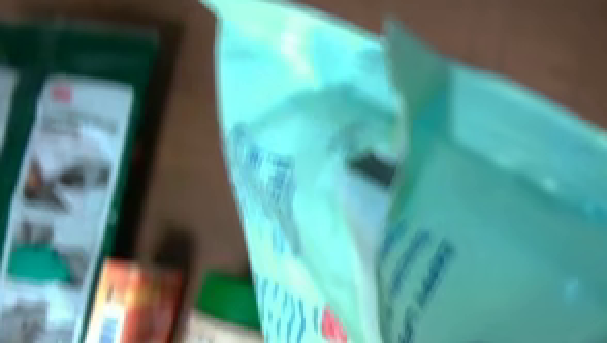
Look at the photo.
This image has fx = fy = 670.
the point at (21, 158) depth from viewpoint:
19 inches
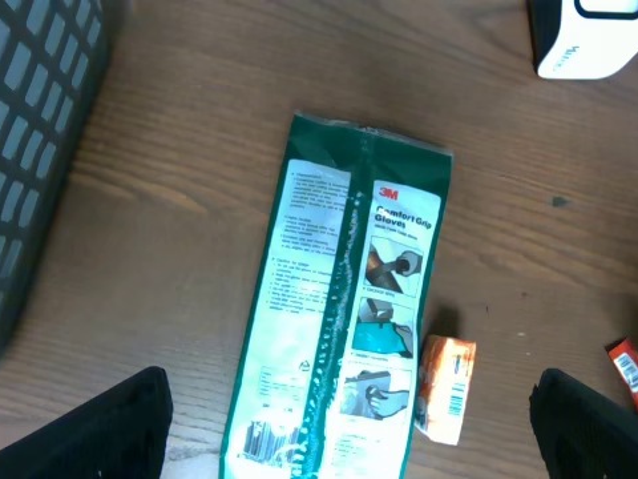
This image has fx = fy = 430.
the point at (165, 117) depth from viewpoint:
15 inches
